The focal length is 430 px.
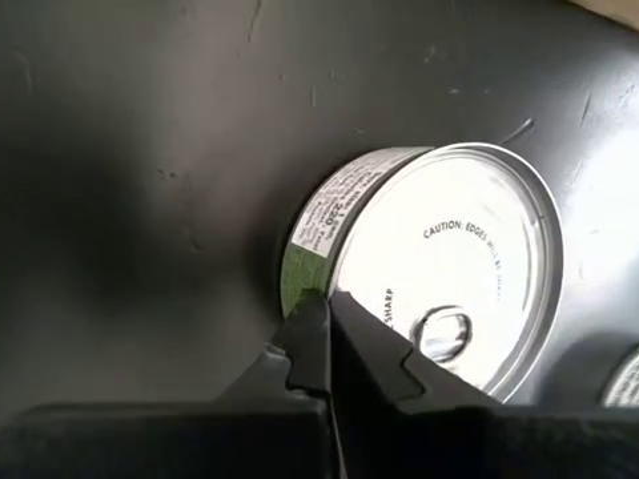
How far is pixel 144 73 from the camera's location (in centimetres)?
10.8

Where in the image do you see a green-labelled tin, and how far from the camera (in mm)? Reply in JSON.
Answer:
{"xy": [305, 272], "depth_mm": 117}

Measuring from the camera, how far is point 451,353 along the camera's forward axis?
14.7 centimetres

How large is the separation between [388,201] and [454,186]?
2.5 cm

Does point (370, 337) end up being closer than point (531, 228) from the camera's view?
Yes

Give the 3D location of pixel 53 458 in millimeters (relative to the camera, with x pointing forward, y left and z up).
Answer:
(33, 21, -18)

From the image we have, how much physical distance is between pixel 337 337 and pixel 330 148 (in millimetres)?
72

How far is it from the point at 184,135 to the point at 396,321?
0.276ft

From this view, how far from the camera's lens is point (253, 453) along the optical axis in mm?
34

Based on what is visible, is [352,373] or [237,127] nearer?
[352,373]

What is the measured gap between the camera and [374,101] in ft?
0.466

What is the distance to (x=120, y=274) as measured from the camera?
0.114m

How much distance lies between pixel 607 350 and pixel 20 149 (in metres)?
0.269

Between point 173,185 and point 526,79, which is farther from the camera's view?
point 526,79

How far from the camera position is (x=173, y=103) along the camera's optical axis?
11.3 cm

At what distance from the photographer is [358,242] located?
12.3cm

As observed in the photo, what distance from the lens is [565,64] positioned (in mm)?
180

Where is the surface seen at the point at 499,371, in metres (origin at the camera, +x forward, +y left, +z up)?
(0.157, -0.064, -0.047)
